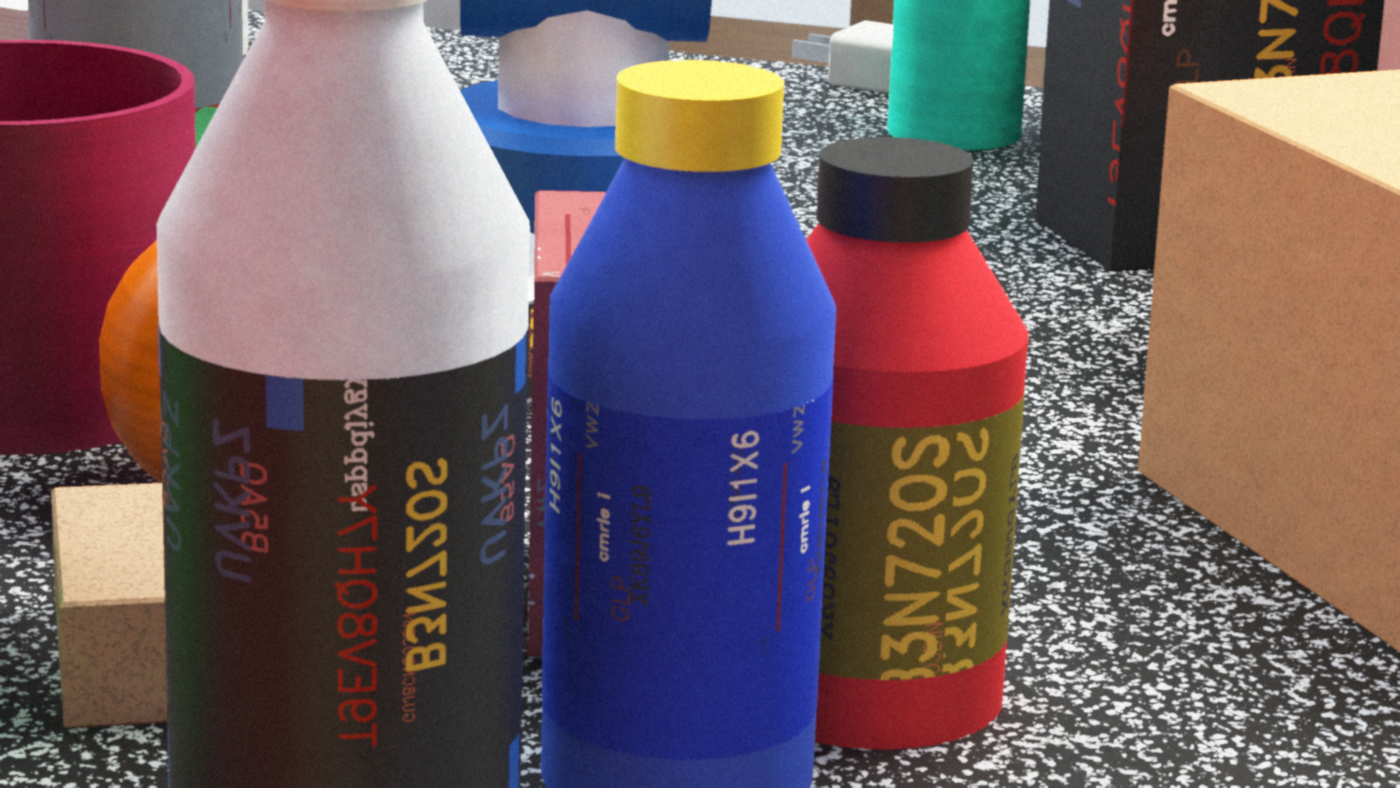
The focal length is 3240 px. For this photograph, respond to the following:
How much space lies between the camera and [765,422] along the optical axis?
0.579 m

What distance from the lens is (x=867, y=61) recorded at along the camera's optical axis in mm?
1154

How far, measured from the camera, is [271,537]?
1.745 ft

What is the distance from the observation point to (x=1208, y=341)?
0.755 metres

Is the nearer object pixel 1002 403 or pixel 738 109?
pixel 738 109

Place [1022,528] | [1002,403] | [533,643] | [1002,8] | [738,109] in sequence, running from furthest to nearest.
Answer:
1. [1002,8]
2. [1022,528]
3. [533,643]
4. [1002,403]
5. [738,109]

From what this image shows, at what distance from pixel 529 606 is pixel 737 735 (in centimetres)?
8.7

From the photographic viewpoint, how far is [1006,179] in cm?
105.0

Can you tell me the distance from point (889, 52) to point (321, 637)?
0.646m

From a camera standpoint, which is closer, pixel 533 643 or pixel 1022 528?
pixel 533 643

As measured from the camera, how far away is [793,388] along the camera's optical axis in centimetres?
58.1

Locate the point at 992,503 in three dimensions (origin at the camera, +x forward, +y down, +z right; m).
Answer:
(0.632, 0.021, 0.057)

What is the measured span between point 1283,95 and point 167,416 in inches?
12.48

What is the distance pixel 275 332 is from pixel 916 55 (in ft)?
1.920

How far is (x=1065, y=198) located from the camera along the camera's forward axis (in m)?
0.981

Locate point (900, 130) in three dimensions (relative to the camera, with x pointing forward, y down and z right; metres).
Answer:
(1.092, -0.089, 0.068)

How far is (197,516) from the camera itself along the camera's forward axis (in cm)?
53.9

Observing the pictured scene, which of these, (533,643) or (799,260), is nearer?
(799,260)

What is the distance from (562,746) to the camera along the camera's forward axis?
0.608 metres

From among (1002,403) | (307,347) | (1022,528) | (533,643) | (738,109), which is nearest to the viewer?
(307,347)

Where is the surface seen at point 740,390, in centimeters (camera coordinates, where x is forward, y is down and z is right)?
(57.5, -0.1, 0.7)

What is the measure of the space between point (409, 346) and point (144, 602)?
13.2 centimetres

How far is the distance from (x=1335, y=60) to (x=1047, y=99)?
0.089 m
